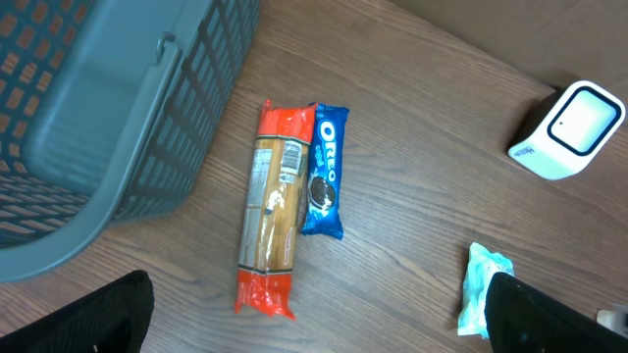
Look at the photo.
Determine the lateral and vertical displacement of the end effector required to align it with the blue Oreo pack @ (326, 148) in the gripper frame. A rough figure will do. 0.01 meters to the right, 0.09 meters down
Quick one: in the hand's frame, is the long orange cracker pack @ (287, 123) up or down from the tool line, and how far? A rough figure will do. 0.06 meters down
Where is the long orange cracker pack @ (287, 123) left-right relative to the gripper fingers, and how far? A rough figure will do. 0.04 meters to the left
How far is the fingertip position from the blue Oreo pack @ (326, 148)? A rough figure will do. 0.36 meters
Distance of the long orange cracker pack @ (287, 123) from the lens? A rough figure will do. 0.44 meters
